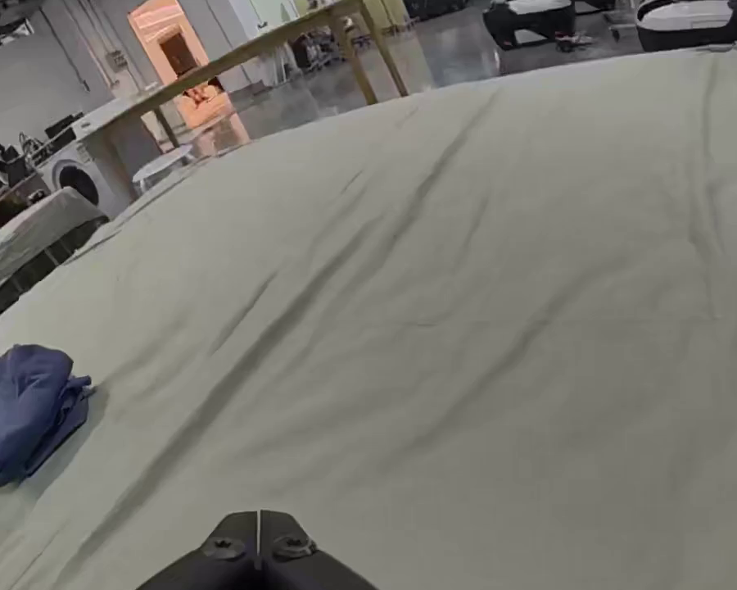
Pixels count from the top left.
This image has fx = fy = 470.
Find the folded blue shirt. Give the pixel, then the depth in cm.

<15, 412>, 34.8 centimeters

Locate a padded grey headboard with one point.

I can't see the padded grey headboard here.

Estimate the distance from the camera to the point at <92, 183>.

Around 250.5 centimeters.

Do you have the green sheet in sight? Reply YES or NO.

YES.

Of the point at <330, 12> and the point at <624, 429>, which is a longer way from the camera?

The point at <330, 12>.

